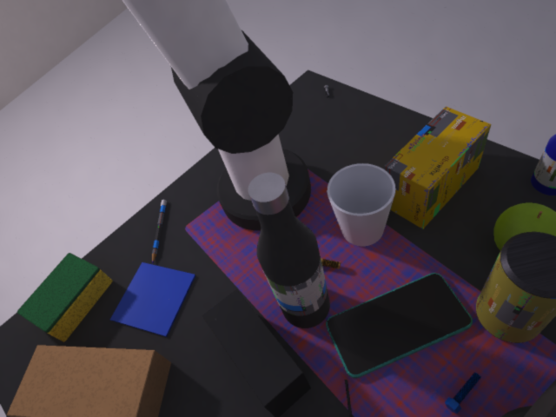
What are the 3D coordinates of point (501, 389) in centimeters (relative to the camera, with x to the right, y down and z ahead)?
(22.5, 18.2, 40.8)

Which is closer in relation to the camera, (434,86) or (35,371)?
(35,371)

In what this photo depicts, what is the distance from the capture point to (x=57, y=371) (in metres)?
0.458

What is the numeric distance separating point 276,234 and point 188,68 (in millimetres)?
186

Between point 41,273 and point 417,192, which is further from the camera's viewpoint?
point 41,273

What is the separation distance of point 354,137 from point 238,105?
291mm

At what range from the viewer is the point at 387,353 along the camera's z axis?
0.441 meters

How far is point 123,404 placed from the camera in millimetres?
422

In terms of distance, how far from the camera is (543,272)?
34.8 centimetres

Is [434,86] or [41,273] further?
[434,86]

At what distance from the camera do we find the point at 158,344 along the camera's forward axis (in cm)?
50.7

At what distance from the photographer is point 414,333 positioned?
448 mm

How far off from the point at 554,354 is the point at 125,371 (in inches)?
17.87

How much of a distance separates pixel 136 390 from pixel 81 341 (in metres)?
0.149

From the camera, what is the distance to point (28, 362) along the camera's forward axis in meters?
0.526

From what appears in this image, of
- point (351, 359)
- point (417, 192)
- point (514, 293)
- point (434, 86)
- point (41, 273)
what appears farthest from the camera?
point (434, 86)

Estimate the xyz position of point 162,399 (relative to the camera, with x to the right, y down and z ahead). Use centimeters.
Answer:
(-13.3, 21.9, 46.5)

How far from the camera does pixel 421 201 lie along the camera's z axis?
1.620 feet

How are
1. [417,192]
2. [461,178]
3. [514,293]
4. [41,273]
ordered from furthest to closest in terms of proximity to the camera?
[41,273] → [461,178] → [417,192] → [514,293]

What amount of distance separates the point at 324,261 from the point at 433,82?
1764 mm

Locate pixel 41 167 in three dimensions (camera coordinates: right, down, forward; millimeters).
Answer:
(-1273, -222, 2176)

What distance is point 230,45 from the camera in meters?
0.391

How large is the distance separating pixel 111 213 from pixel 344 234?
5.216ft
